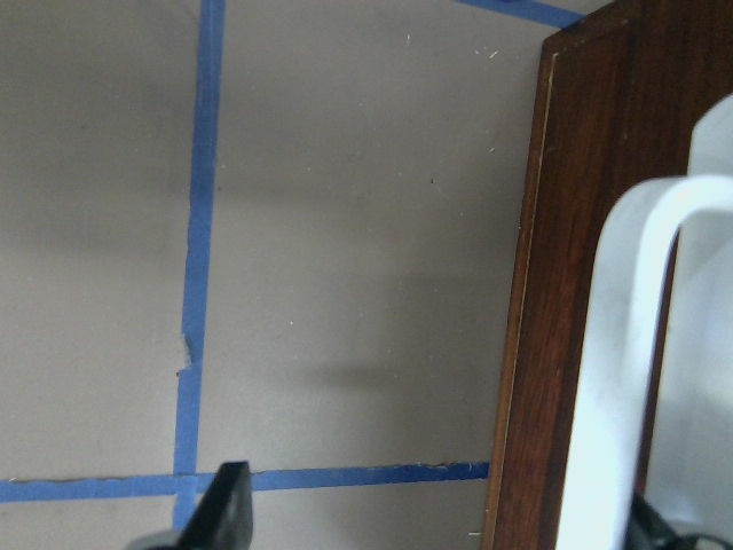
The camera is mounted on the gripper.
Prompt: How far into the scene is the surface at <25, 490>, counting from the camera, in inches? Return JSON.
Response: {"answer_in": 8.9}

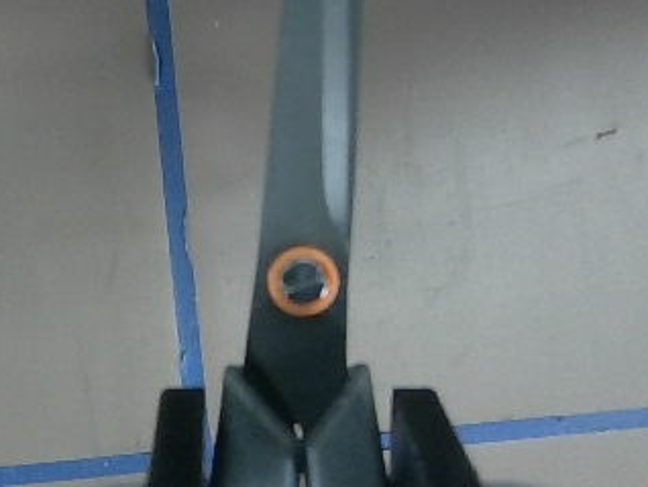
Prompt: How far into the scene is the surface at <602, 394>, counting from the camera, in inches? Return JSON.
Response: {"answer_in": 18.0}

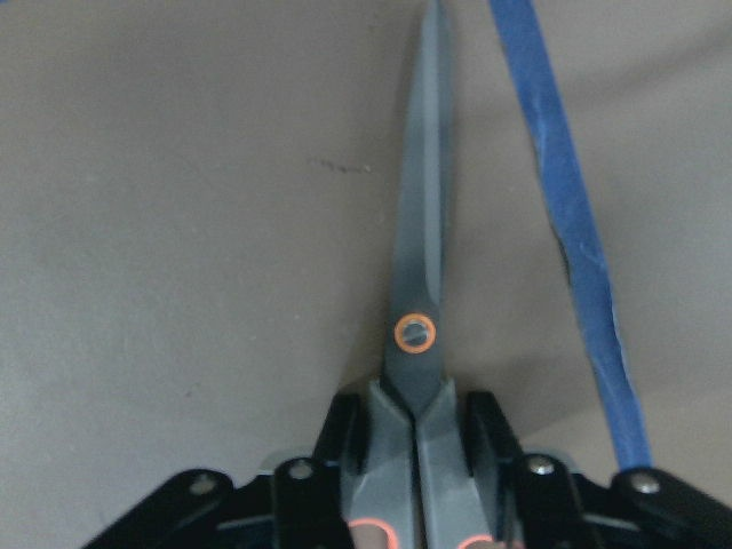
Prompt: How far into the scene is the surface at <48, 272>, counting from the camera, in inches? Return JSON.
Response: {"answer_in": 5.4}

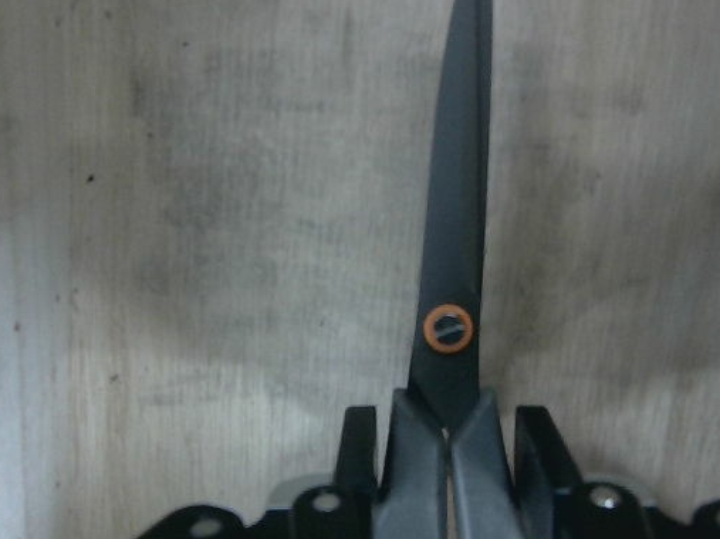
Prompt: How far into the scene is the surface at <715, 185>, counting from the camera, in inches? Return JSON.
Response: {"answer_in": 6.0}

